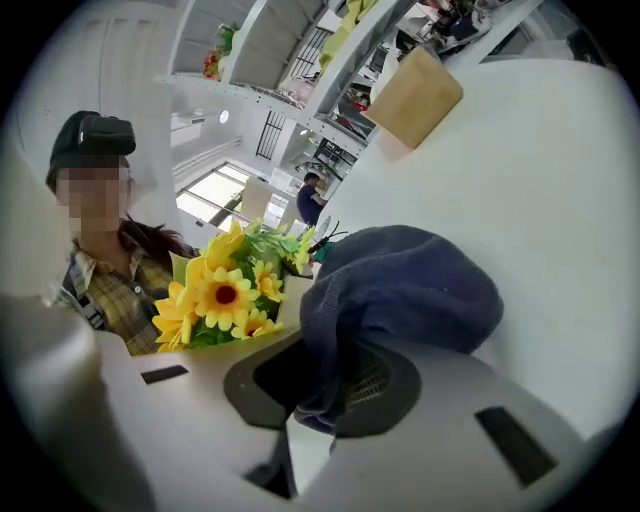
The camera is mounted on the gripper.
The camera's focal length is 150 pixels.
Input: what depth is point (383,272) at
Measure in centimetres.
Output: The depth is 9.5 centimetres.
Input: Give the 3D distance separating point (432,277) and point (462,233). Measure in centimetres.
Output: Estimated: 4.8 centimetres.
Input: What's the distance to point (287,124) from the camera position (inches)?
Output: Looks like 191.8 inches.
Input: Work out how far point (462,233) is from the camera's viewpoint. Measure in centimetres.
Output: Point (462,233) sits about 9.7 centimetres away.
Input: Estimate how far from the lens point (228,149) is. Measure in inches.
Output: Maybe 199.7 inches.
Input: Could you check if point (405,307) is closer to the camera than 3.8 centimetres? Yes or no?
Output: No.
